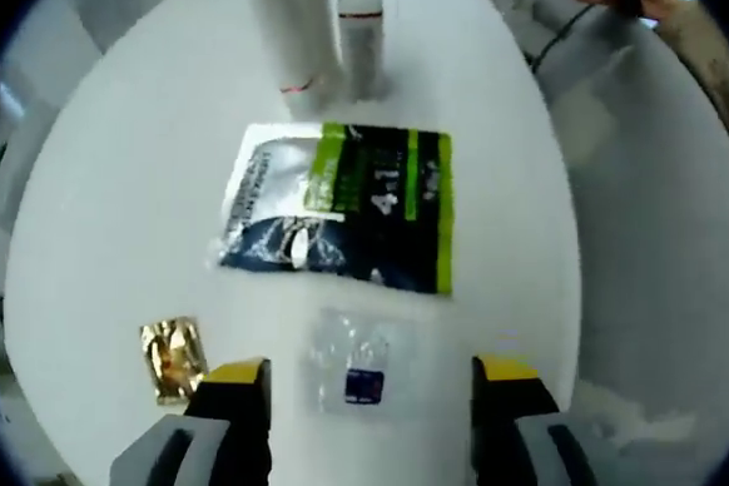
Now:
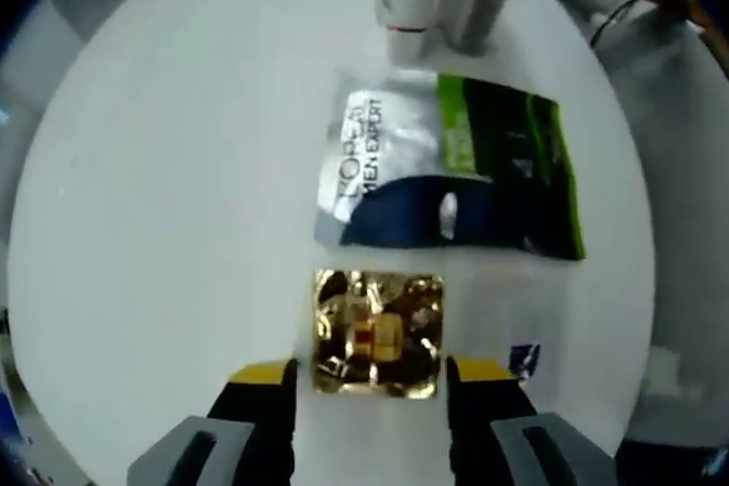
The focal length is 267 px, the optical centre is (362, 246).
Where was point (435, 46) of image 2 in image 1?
[333, 96]
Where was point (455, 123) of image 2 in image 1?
[323, 169]
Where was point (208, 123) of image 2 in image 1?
[159, 168]
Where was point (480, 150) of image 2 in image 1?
[342, 191]
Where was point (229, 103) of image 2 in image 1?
[174, 153]
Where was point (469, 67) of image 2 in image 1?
[359, 112]
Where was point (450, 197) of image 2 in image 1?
[302, 233]
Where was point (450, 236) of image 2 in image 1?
[299, 266]
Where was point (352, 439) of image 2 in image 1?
hidden
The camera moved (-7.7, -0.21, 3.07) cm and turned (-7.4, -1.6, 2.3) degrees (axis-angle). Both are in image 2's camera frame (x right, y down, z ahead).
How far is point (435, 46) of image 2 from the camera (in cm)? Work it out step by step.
In image 1: (333, 96)
Lens distortion: too large to triangulate
Depth ≈ 14.9 cm
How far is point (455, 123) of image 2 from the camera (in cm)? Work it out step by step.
In image 1: (323, 169)
Lens distortion: too large to triangulate
Depth ≈ 13.4 cm
